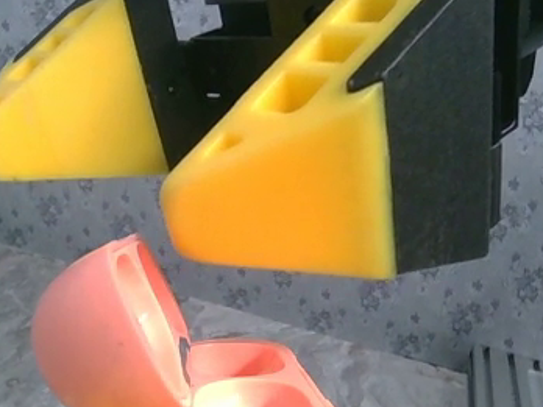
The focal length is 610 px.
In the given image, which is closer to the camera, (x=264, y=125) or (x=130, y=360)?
(x=130, y=360)

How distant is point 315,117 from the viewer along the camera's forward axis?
0.096m

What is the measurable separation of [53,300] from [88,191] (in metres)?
0.804

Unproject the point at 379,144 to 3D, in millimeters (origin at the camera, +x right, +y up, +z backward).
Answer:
(17, 9, -97)

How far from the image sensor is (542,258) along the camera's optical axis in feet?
2.326

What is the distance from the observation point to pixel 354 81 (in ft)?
0.315

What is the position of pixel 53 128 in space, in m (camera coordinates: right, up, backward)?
(-0.062, 0.021, -0.176)

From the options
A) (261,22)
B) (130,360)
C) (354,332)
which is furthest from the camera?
(354,332)

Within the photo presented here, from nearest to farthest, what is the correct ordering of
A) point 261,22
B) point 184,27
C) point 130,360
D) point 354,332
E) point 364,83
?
point 130,360, point 364,83, point 261,22, point 184,27, point 354,332

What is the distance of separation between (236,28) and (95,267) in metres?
0.154

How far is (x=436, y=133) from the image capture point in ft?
0.348

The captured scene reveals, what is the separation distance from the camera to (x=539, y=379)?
71.2cm

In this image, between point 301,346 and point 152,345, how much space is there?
0.658 m

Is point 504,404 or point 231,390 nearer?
point 231,390

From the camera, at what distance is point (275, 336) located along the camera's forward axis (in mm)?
714

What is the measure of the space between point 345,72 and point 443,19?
1.8 centimetres

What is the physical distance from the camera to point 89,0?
19.2 cm

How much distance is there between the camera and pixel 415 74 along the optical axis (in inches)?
3.89

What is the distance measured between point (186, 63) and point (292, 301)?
63.3cm

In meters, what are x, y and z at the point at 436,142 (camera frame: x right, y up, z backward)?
(0.028, 0.010, -0.106)

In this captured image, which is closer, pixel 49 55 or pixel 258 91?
pixel 258 91

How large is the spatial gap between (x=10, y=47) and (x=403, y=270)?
2.632 ft

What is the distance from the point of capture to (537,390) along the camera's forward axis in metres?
0.691
